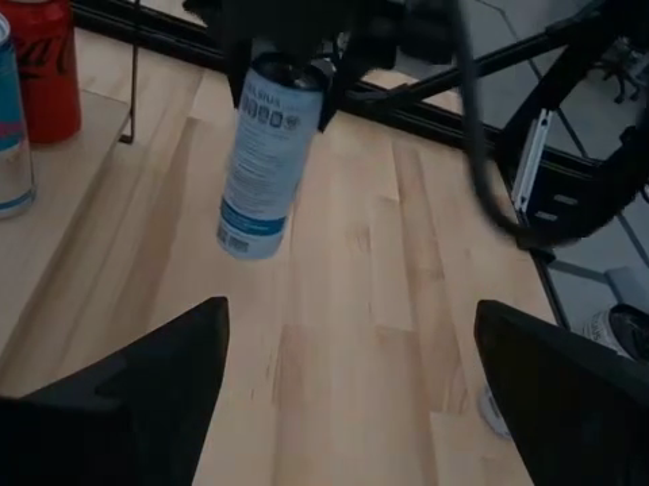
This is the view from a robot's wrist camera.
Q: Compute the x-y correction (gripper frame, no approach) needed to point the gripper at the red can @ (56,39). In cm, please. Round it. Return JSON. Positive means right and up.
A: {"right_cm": -20, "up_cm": 9}
